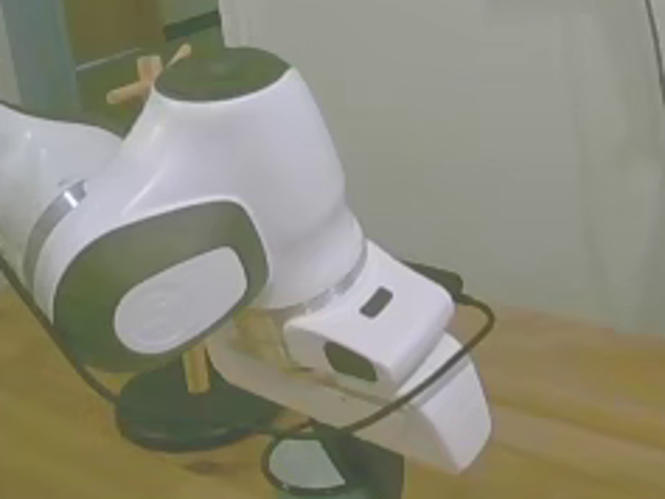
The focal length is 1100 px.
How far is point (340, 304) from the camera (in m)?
0.60
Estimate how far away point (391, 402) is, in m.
0.62
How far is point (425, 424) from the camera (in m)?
0.60
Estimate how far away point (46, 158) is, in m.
0.61
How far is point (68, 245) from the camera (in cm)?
53.2
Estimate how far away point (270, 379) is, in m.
0.69
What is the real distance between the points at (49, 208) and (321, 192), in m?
0.14
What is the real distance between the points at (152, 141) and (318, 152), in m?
0.09
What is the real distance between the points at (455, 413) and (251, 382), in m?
0.17
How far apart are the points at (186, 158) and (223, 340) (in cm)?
20.5
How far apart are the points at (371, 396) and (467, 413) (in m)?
0.06
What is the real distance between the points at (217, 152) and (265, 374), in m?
0.21
